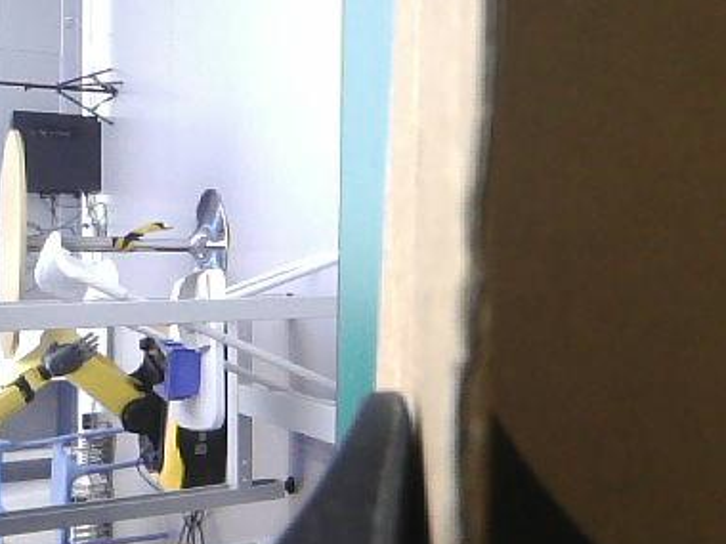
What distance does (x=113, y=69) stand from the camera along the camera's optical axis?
198.45 inches

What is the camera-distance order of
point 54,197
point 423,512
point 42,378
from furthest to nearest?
point 54,197
point 42,378
point 423,512

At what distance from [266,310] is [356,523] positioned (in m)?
1.87

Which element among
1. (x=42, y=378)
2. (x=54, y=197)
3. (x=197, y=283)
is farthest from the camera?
(x=54, y=197)

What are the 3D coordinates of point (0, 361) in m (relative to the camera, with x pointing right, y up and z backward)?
(-1.168, -0.286, -3.184)

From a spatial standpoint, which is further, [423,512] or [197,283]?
[197,283]

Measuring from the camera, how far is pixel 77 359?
3.23 metres

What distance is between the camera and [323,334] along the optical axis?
2644 millimetres

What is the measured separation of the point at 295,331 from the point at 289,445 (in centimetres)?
38.0

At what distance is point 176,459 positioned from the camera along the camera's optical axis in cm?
326.5

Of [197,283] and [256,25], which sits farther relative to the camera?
[256,25]

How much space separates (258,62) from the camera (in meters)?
3.20

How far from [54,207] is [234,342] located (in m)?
3.05

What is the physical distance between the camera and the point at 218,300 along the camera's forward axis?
188.8 cm

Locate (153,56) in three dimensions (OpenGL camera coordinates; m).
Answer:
(-0.968, 1.006, -4.405)

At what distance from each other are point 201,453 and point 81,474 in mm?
953

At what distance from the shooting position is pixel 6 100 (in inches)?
193.32

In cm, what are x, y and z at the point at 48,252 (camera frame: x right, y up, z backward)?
(-70.3, 4.6, -218.0)

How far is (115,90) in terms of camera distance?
5006 millimetres

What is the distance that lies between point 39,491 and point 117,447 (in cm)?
34.5

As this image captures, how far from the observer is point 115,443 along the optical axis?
422.8 cm

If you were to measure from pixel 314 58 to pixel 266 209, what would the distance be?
581 mm
